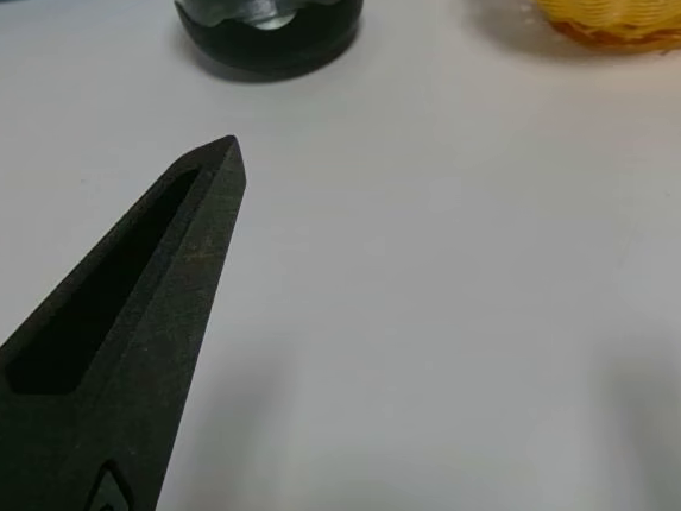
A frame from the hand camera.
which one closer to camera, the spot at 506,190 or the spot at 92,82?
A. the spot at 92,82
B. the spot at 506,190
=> B.
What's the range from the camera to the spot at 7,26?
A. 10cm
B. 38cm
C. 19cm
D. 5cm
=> B.
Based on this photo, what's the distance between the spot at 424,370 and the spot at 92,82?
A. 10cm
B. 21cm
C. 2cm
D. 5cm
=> B.
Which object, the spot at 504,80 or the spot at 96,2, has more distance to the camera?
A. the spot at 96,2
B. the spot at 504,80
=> A.
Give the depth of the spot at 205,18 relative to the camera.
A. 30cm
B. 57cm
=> A.
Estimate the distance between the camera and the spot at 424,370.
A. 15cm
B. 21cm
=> B.
